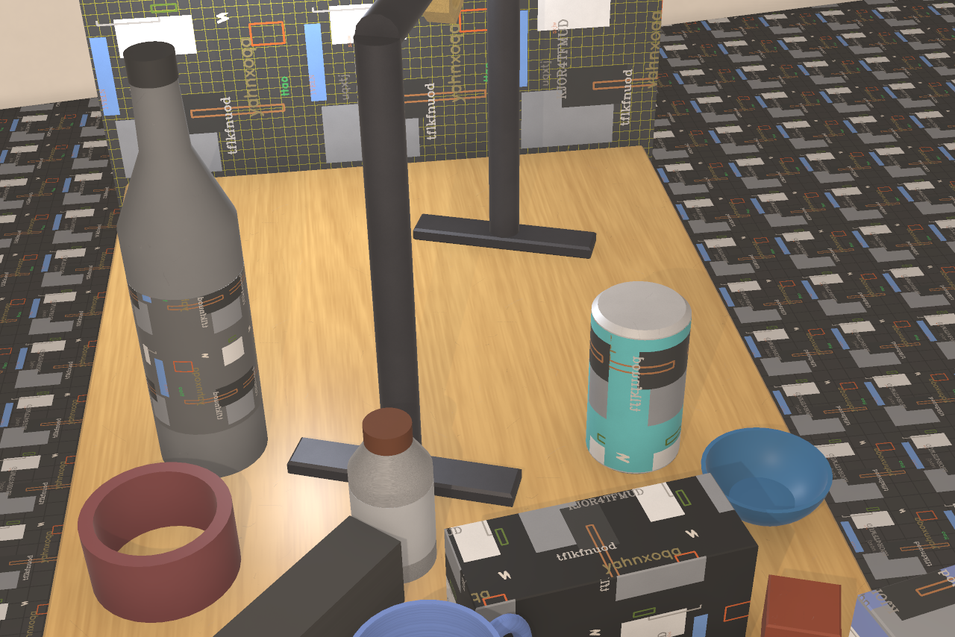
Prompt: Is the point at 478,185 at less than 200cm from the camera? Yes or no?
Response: yes

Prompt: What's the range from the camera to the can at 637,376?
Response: around 85.6cm

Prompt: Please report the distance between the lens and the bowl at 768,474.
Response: around 89.8cm

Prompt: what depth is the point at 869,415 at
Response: around 241.6cm

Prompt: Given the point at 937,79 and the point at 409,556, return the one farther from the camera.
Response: the point at 937,79

